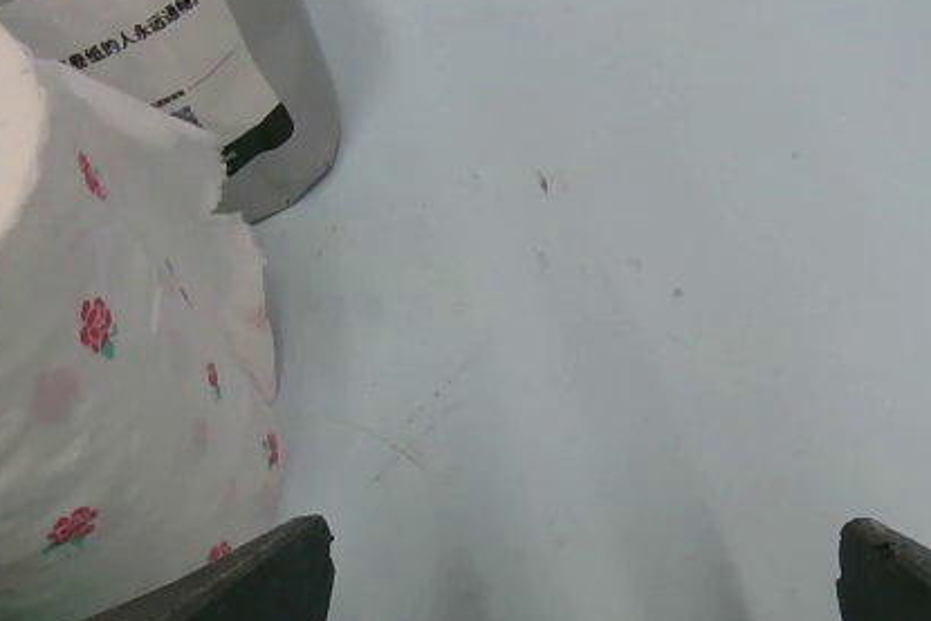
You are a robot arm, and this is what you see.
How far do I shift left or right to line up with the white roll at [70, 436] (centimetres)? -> About 8.9 centimetres left.
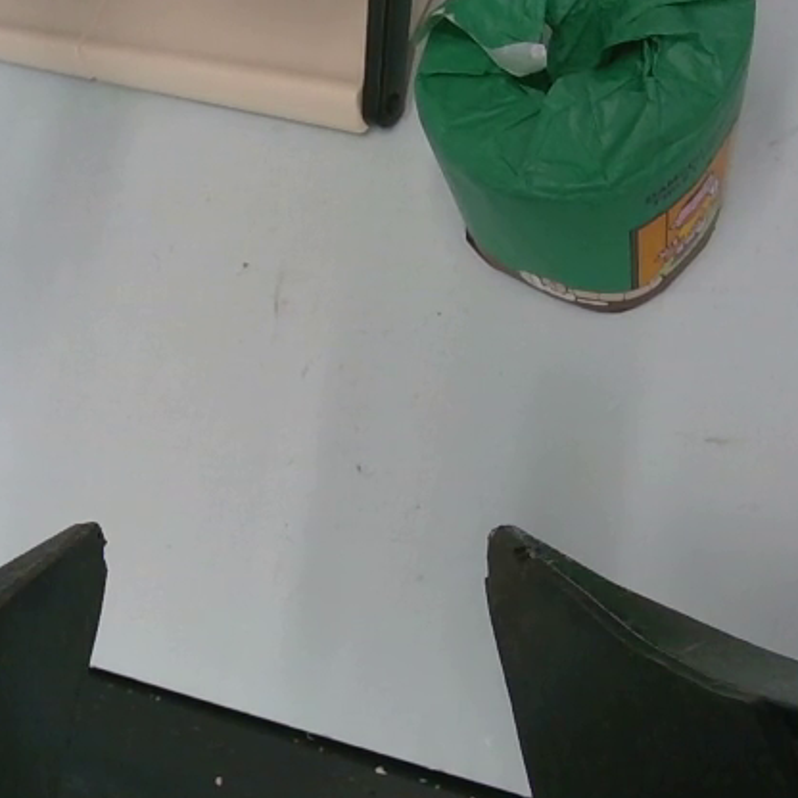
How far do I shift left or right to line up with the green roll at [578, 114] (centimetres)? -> About 9.3 centimetres right.
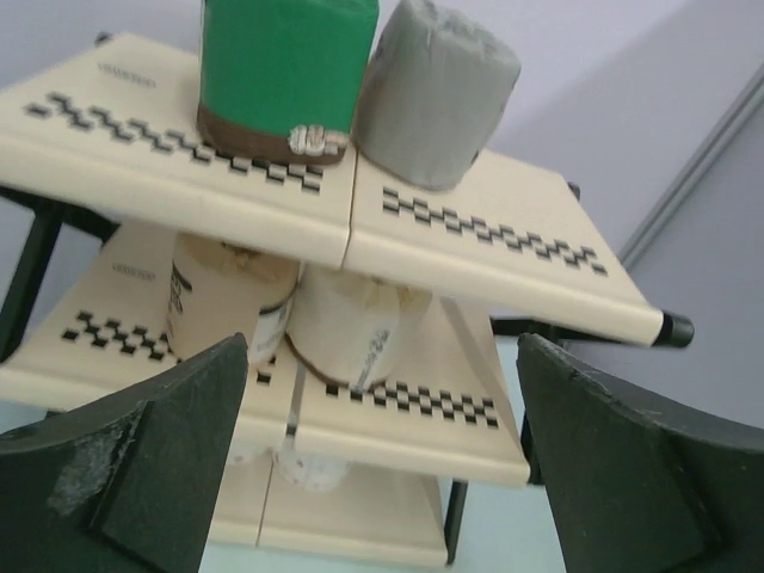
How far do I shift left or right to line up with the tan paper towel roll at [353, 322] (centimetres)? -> About 2.5 centimetres left.
